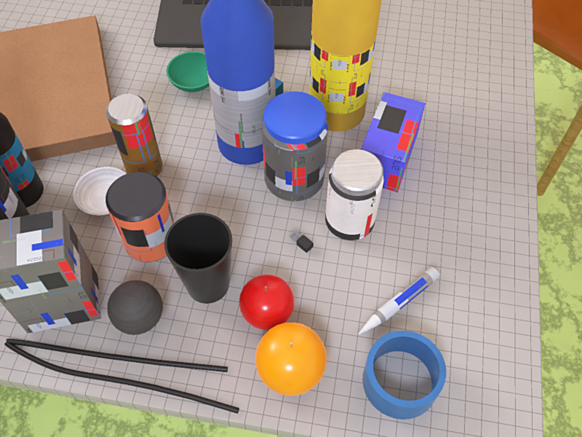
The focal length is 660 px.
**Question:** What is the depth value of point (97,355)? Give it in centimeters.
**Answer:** around 80.2 centimeters

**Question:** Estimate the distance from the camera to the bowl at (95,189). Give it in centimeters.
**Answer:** around 93.5 centimeters

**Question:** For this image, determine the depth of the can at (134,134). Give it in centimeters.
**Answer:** around 85.4 centimeters

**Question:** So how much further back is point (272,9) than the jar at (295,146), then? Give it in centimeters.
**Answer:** around 30.2 centimeters

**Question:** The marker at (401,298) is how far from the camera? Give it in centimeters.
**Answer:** around 83.2 centimeters

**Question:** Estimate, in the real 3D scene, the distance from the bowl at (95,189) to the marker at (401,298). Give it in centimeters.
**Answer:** around 45.4 centimeters

